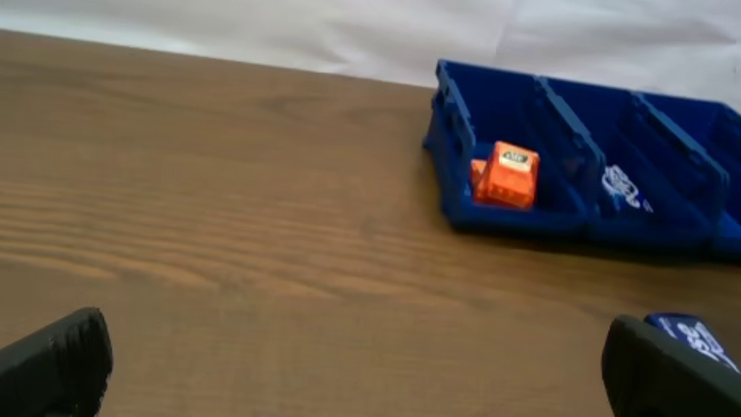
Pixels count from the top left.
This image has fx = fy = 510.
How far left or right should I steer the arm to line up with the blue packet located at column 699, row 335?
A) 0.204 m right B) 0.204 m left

A

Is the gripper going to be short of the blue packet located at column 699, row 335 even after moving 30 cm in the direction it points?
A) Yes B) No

B

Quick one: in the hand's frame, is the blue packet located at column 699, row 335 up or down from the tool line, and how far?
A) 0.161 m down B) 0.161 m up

A

